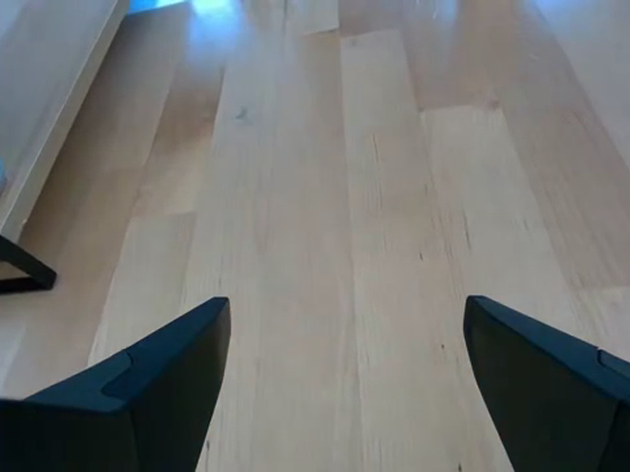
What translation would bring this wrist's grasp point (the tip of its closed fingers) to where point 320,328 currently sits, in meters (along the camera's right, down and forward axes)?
(-0.004, 0.023, 0.089)

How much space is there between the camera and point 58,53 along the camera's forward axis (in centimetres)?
32.1

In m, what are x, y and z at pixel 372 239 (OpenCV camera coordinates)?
(0.029, 0.002, 0.221)

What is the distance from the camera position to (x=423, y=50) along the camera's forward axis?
30.1cm

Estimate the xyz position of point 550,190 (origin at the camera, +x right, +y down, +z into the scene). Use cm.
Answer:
(11.8, -2.3, 21.6)

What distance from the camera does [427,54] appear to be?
0.297m

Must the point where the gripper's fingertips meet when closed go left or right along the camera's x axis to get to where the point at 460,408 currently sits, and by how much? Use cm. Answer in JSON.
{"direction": "right", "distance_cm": 5.1}

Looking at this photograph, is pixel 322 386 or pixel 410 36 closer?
pixel 322 386

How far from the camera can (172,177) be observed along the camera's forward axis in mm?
279

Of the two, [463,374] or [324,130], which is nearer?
[463,374]

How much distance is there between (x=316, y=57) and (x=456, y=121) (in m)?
0.125

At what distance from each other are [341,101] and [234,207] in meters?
0.105

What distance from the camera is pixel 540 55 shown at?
27.4 cm

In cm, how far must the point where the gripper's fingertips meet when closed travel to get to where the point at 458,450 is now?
9.3

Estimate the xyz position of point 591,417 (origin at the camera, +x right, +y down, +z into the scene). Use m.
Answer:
(0.041, 0.027, 0.064)

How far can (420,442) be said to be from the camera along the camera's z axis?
164 millimetres

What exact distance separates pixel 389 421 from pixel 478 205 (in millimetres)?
116

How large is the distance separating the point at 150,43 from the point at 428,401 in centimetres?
38.2

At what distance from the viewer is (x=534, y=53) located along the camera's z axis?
277 millimetres

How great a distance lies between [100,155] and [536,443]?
0.320 meters

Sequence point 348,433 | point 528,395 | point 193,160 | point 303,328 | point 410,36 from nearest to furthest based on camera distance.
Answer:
point 528,395 < point 348,433 < point 303,328 < point 193,160 < point 410,36

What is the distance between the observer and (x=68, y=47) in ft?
1.054

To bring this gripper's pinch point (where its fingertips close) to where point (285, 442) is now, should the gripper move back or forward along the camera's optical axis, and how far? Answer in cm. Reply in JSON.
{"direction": "forward", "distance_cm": 6.4}

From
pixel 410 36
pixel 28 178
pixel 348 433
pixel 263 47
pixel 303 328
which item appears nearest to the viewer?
pixel 348 433

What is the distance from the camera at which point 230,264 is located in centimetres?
23.0

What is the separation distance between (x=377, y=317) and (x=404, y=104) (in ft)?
0.482

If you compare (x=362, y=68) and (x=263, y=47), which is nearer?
(x=362, y=68)
